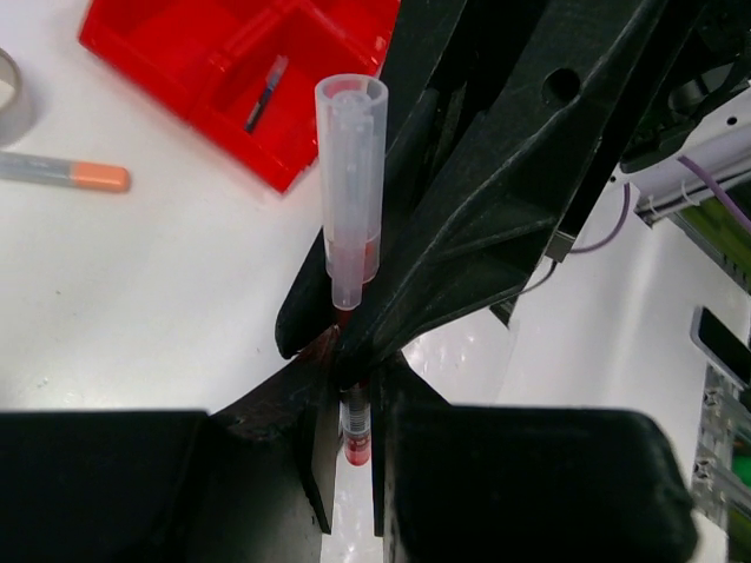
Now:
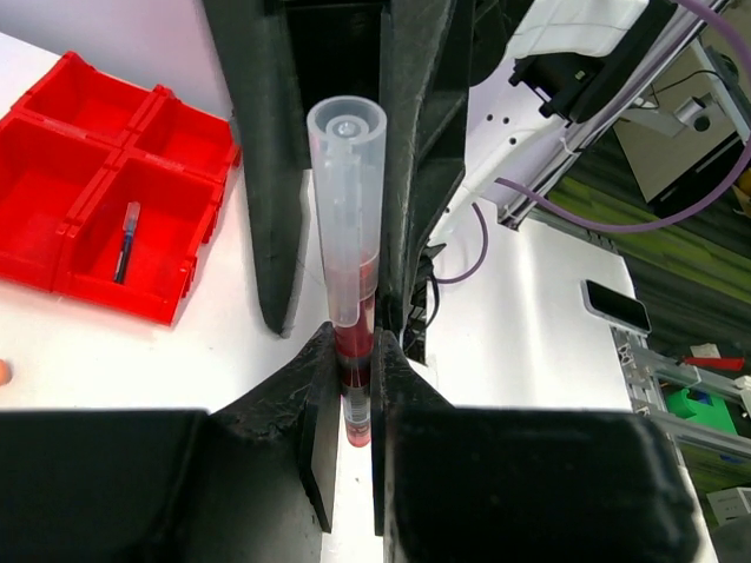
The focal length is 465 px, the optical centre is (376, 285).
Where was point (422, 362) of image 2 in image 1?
[505, 323]
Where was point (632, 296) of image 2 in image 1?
[745, 342]
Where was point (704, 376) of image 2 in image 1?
out of view
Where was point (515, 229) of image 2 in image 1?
[649, 225]
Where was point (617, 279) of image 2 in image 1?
[736, 319]
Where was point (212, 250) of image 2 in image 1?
hidden
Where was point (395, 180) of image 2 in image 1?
moved
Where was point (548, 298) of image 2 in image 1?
[655, 309]
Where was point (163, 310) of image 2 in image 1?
[281, 176]
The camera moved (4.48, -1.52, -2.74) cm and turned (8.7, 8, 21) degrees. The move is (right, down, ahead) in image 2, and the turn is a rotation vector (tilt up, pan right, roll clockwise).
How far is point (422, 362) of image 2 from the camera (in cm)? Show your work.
In image 1: (505, 323)
Lens distortion: small
With the camera's turn undone = (505, 323) rotated by (-8.7, -8, -21) degrees = (458, 355)
Shift in x = 458 - 422 = 36 px
Pixels from centre = 458 - 376 = 82 px
Depth = (focal length · move right - pixels from centre · move ahead) / shift = (465 · 4.48 - 82 · (-2.74)) / 36 = (2083.2 - (-224.68)) / 36 = 2307.88 / 36 = 64.1 cm
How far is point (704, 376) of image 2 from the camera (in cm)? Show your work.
In image 1: out of view, so can't triangulate
Depth by eye ≈ 84.7 cm
